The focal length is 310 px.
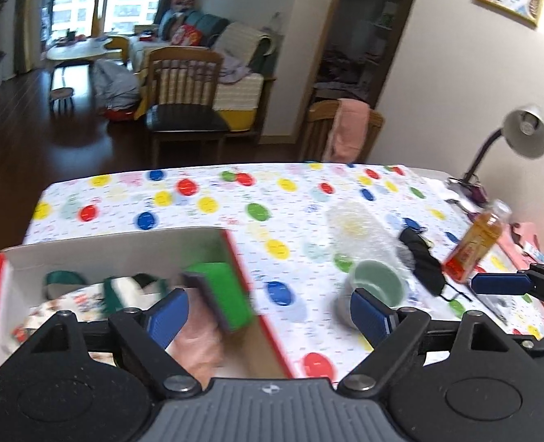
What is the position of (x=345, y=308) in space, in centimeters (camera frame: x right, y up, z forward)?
(9.9, -11.9, 39.7)

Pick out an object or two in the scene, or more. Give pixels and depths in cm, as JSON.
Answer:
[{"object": "polka-dot tablecloth", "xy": [208, 197], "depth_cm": 55.6}, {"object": "pale green ceramic mug", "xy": [375, 281], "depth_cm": 42.6}, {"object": "amber drink bottle", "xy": [477, 240], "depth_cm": 47.8}, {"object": "crumpled black cloth", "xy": [422, 256], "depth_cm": 51.2}]

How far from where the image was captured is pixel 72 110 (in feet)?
7.38

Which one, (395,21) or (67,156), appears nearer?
(67,156)

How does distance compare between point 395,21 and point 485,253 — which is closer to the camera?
point 485,253

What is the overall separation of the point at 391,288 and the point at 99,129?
2.39m

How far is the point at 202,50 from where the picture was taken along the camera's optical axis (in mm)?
1515

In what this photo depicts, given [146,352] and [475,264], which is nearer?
[146,352]

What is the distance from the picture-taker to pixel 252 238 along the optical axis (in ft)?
1.65

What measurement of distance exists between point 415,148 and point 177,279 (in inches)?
44.98

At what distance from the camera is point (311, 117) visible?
3.617 ft

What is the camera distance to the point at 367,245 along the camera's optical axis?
0.54 m

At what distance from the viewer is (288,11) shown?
175.4 centimetres

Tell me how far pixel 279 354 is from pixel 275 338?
1.7cm

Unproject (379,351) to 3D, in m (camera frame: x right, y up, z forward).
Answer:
(0.027, -0.033, 0.069)

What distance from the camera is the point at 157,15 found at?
347.6 centimetres

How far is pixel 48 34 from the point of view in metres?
2.94

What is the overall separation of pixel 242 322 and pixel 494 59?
1.17m
